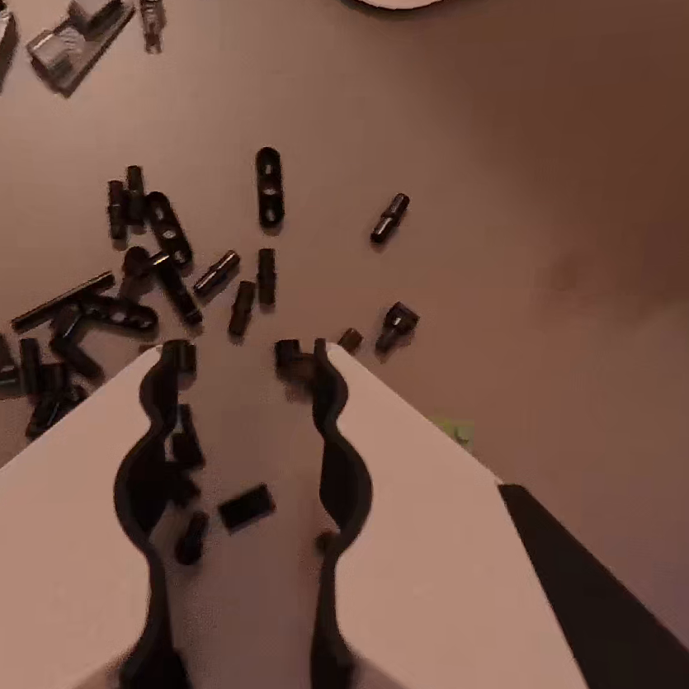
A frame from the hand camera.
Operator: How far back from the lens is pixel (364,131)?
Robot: Pixel (364,131) sits about 0.220 m away.
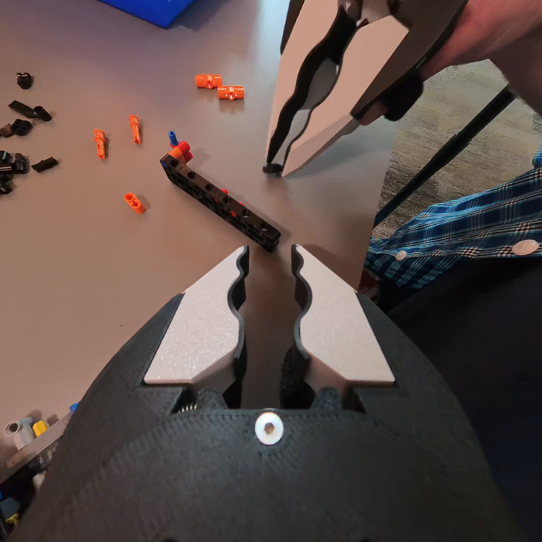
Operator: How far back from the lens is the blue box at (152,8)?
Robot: The blue box at (152,8) sits about 0.221 m away.
